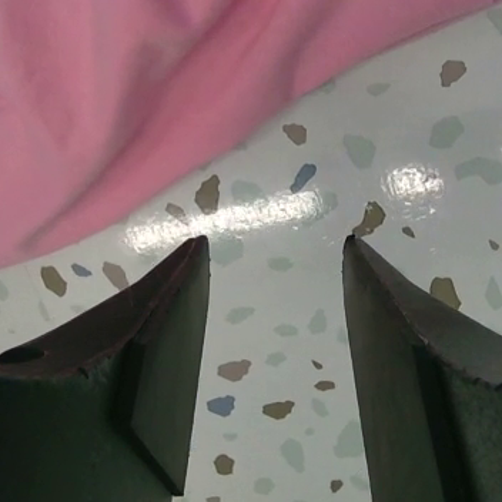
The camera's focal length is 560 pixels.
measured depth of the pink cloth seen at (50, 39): 22 cm
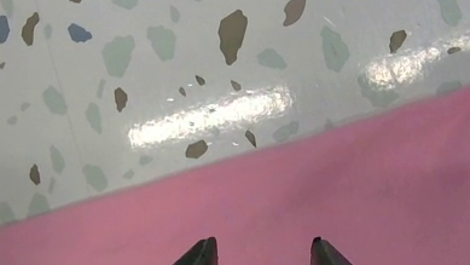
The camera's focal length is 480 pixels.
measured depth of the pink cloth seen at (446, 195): 21 cm
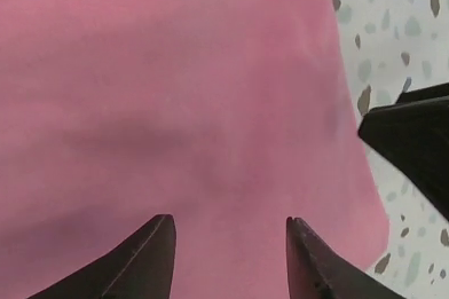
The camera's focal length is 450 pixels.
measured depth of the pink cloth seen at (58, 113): 17 cm
